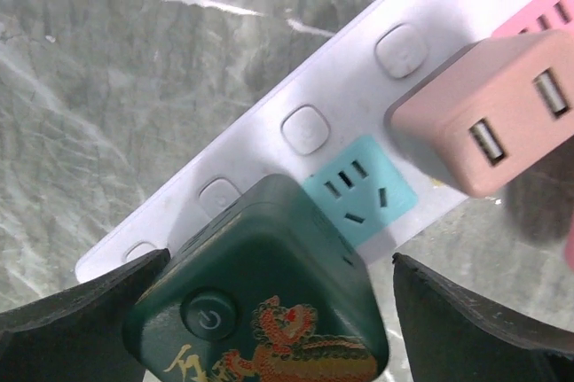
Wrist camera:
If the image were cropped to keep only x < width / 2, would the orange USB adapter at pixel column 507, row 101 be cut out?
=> yes
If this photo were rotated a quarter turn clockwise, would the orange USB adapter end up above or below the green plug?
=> below
